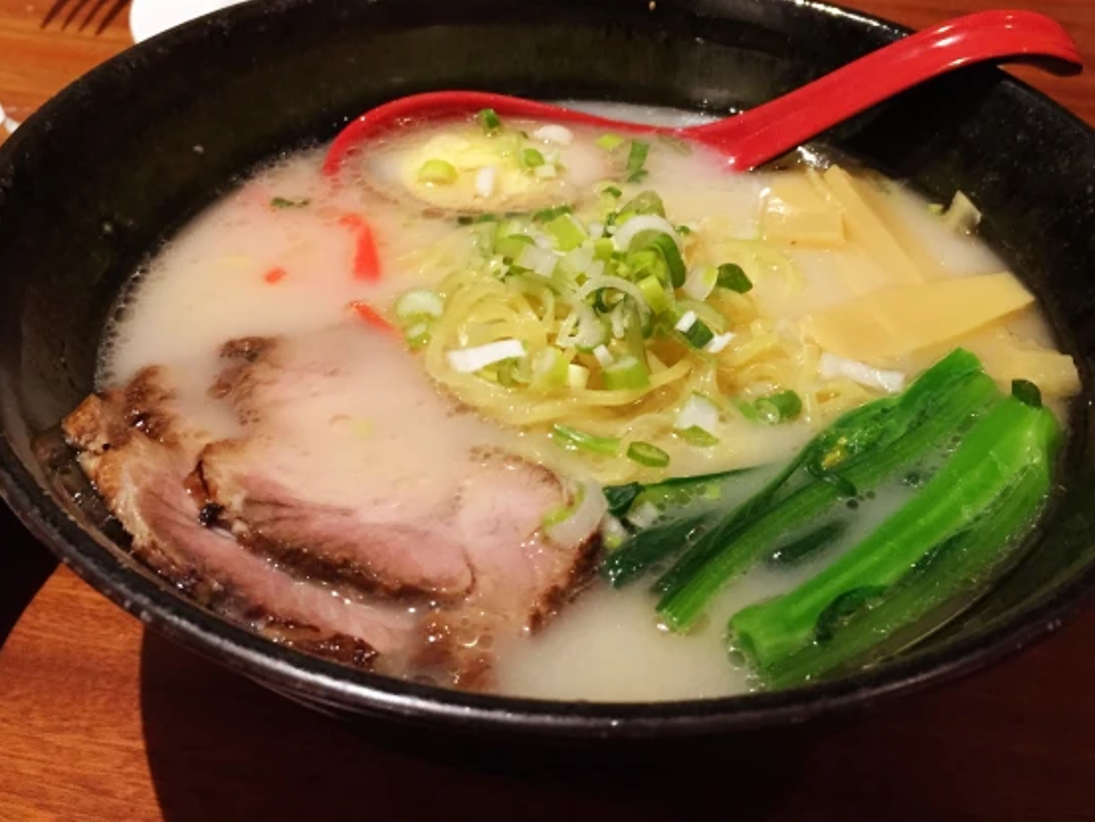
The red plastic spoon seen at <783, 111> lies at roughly 31 centimetres from the camera.
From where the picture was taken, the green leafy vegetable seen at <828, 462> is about 25 centimetres away.
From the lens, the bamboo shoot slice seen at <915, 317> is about 28 centimetres away.
